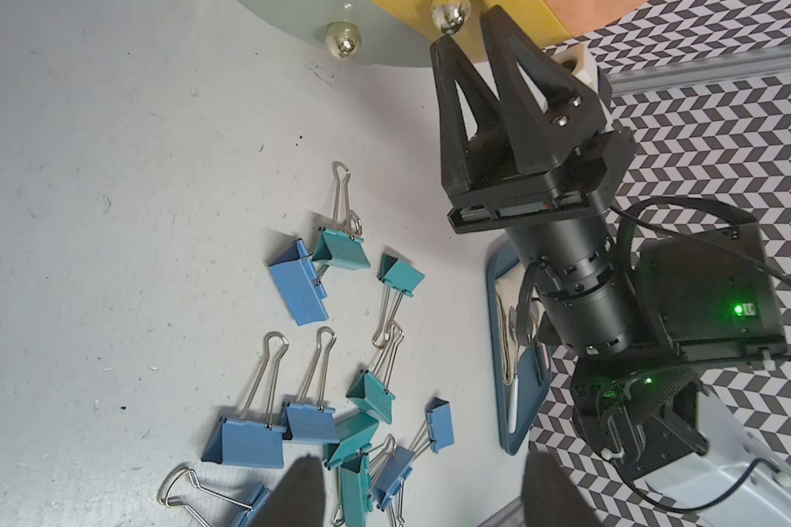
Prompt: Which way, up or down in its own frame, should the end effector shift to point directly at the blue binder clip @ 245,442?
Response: Down

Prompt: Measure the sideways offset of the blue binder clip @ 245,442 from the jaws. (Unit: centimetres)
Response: Left by 10.0 cm

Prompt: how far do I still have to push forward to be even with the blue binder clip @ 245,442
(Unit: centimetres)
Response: 12.8 cm

